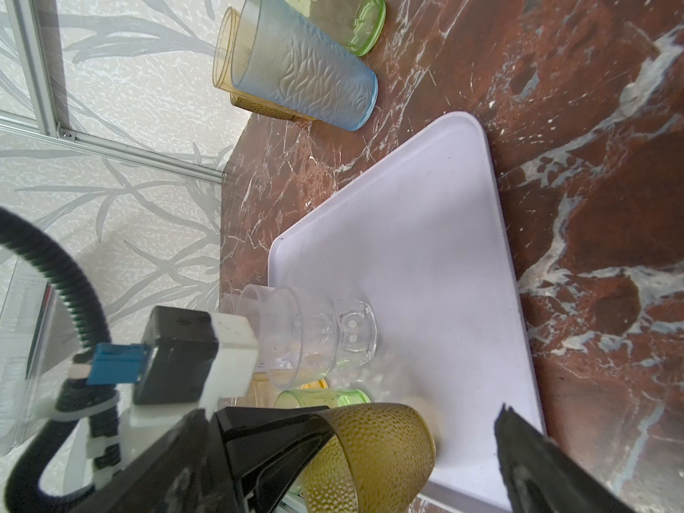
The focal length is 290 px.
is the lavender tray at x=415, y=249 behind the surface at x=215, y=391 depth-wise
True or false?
true
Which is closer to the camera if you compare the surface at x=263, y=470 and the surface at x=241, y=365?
the surface at x=241, y=365
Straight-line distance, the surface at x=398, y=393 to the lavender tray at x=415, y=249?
121 mm
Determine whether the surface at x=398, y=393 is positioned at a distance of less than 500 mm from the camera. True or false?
true
